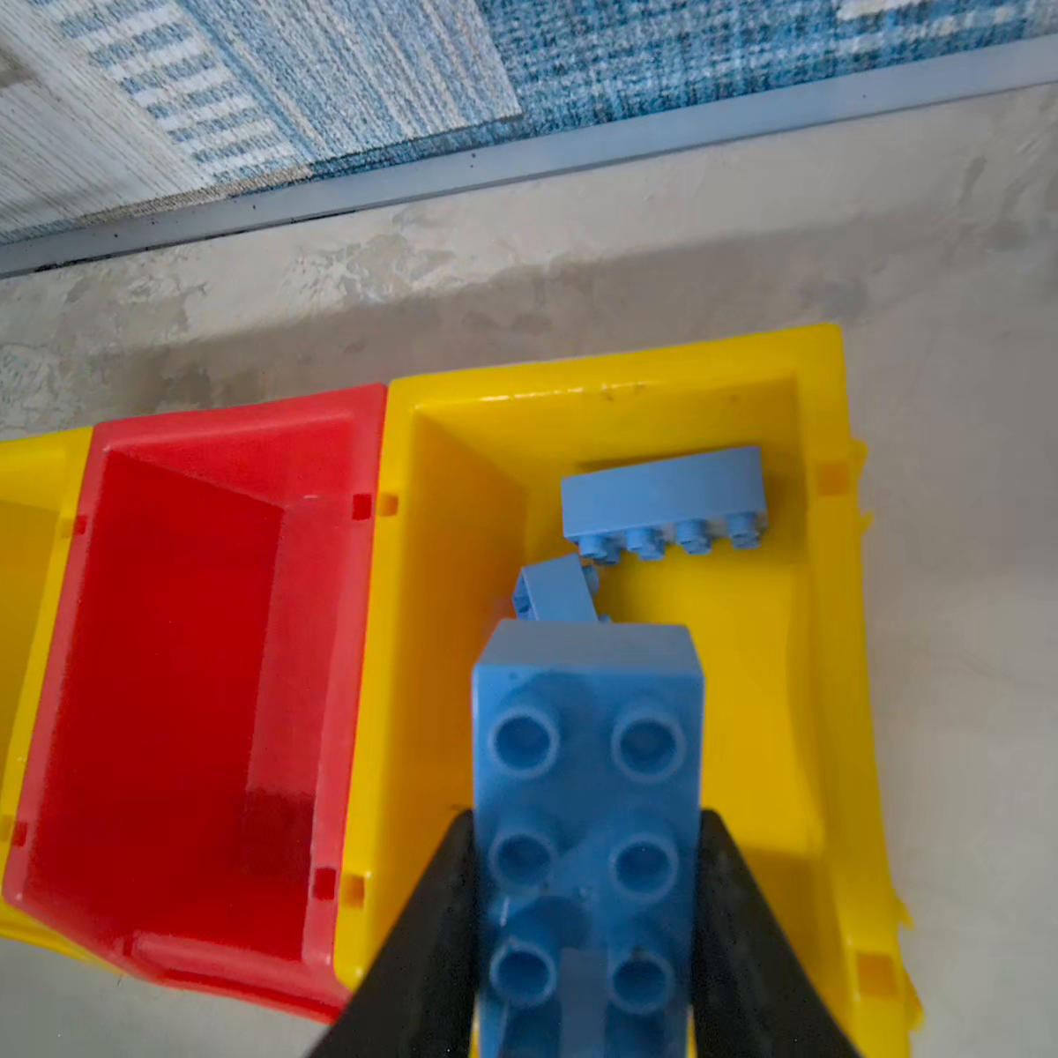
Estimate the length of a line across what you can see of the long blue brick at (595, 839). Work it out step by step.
True span ≈ 2.9 cm
Edge pixels: (476, 839), (696, 839)
Span in pixels = 696 - 476 = 220 px
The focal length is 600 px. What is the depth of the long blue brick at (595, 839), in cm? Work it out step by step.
Depth = focal length · true span / span in pixels = 600 · 2.9 / 220 = 7.9 cm
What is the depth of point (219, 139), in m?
0.322
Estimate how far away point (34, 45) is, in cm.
28.2
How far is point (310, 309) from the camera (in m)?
0.295
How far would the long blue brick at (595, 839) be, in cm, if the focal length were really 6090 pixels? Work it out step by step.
Depth = focal length · true span / span in pixels = 6090 · 2.9 / 220 = 80.3 cm
